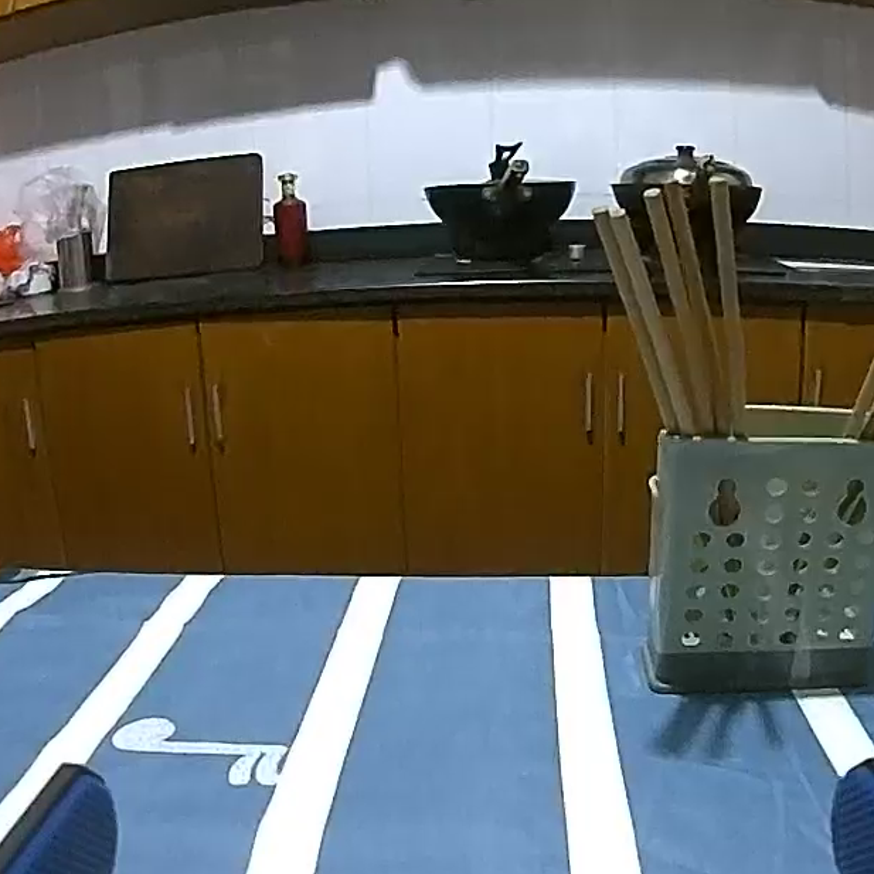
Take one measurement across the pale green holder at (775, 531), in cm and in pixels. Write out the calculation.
Physical span ≈ 15.5 cm
Edges: (774, 689), (783, 406)
Span in pixels = √((783 - 774)² + (689 - 406)²) = 283 px
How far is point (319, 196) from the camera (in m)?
1.99
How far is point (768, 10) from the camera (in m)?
1.78
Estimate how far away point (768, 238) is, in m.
1.96
